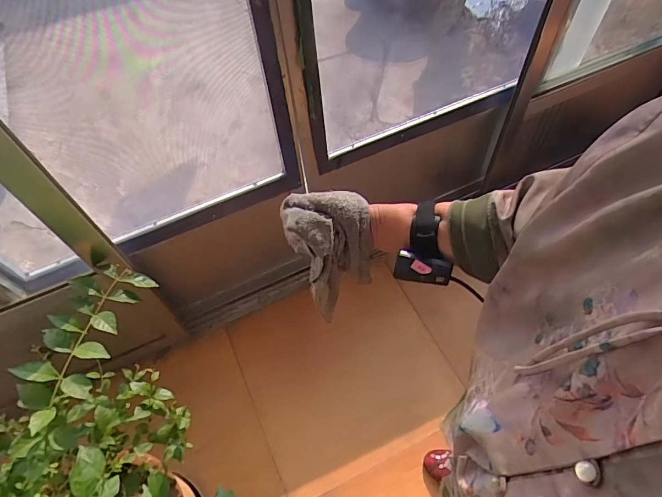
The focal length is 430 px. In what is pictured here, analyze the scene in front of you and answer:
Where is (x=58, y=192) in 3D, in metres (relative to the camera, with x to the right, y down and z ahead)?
(-0.512, -0.105, 0.803)

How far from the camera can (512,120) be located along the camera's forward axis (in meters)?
1.216

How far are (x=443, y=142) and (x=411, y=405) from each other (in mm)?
805

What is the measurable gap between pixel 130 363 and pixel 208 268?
373mm

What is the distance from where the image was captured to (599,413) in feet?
0.760

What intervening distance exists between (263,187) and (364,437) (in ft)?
2.567

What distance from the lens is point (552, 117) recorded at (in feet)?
4.300

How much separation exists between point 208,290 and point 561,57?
1.523m

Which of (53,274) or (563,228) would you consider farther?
(53,274)

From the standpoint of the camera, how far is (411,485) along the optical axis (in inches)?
44.17

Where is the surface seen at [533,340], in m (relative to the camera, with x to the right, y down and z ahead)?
(0.149, 0.068, 0.316)

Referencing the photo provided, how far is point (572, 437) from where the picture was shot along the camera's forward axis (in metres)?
0.242

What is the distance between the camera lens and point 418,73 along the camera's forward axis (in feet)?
7.341

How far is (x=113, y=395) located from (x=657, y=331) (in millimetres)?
1007

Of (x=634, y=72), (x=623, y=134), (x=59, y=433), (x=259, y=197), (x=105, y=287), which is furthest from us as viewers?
(x=634, y=72)

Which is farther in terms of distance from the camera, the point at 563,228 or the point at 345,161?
the point at 345,161

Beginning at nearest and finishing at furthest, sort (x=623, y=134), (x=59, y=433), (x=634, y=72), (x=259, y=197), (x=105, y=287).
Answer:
(x=623, y=134) < (x=59, y=433) < (x=105, y=287) < (x=259, y=197) < (x=634, y=72)

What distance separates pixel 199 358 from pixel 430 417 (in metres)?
0.714

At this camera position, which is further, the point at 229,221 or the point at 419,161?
the point at 419,161

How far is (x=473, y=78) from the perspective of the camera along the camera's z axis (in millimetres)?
2177

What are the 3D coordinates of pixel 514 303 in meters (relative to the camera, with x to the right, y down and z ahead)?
(0.151, 0.045, 0.353)

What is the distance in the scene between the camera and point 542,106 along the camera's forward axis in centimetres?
124.3

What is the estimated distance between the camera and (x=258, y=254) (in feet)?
4.343
